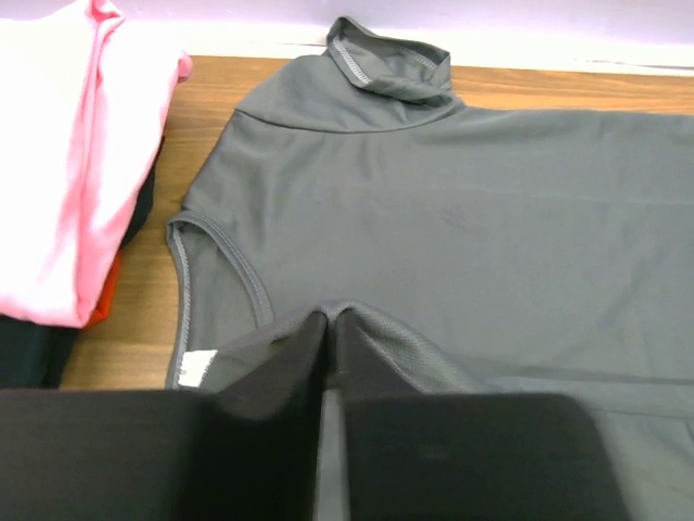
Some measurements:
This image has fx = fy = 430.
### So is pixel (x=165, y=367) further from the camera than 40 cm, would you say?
Nope.

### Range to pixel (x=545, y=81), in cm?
37.0

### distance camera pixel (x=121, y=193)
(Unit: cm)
24.9

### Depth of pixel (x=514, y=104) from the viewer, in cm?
36.0

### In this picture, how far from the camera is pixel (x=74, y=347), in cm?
27.9

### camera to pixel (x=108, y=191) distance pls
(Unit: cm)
24.5

